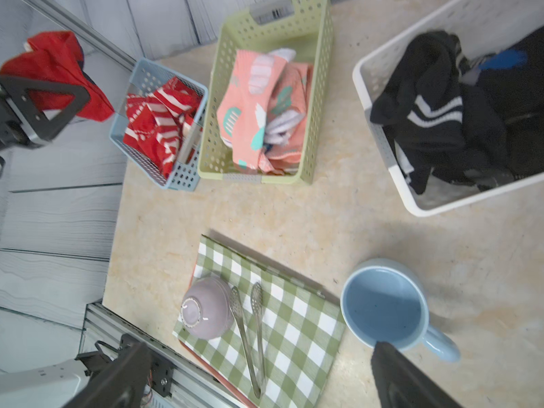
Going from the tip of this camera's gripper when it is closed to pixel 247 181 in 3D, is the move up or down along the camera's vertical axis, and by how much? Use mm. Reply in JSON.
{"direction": "up", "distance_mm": 89}

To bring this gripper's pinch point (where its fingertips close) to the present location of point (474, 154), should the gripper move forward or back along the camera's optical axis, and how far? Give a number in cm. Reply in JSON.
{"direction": "forward", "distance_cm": 16.9}

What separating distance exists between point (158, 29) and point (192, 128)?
339 mm

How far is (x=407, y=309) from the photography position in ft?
1.017

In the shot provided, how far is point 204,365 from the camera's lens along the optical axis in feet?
1.455

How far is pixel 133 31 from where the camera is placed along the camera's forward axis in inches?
23.81

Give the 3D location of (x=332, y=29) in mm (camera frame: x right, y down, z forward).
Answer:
(104, -279, 416)

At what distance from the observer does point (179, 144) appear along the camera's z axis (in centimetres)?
47.5

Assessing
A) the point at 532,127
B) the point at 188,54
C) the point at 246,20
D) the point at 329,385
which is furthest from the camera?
the point at 188,54

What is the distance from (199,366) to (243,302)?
178mm

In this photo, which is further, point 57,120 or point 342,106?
point 342,106

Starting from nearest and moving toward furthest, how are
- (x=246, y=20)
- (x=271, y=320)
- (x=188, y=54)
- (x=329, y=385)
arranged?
1. (x=329, y=385)
2. (x=271, y=320)
3. (x=246, y=20)
4. (x=188, y=54)

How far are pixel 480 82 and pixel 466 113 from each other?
46 millimetres

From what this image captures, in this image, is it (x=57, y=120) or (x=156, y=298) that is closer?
(x=57, y=120)

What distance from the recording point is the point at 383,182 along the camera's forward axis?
359 millimetres

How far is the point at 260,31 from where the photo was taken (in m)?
0.459

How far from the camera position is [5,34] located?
1.636 ft

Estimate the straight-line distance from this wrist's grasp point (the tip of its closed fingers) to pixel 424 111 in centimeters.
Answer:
29.9

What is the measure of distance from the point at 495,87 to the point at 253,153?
11.87 inches

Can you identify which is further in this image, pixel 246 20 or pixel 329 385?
pixel 246 20

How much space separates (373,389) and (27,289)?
81.4 cm

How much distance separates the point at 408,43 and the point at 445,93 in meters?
0.088

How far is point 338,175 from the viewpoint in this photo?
39.1cm

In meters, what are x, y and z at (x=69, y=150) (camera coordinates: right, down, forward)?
(-0.546, -0.134, 0.599)

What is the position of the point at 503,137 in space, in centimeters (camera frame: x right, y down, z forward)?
(23.7, -6.3, 24.9)

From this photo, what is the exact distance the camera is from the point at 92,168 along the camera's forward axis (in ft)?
2.126

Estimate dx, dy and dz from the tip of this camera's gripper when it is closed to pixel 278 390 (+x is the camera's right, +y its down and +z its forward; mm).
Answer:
(14, 239, 281)
